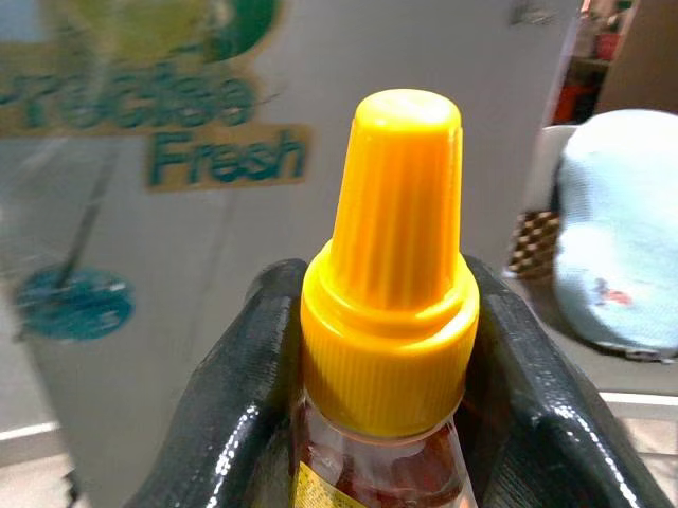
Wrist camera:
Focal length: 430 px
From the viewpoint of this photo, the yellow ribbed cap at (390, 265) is 5.8 cm away.
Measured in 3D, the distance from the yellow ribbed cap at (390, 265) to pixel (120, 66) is 24.6 cm.
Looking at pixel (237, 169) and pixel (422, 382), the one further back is pixel (237, 169).
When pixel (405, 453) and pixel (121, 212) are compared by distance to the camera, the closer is pixel (405, 453).
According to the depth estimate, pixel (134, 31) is 23.4 cm from the camera.
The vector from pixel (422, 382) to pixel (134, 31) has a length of 25.3 cm.
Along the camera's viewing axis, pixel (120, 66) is 24.0 cm out.
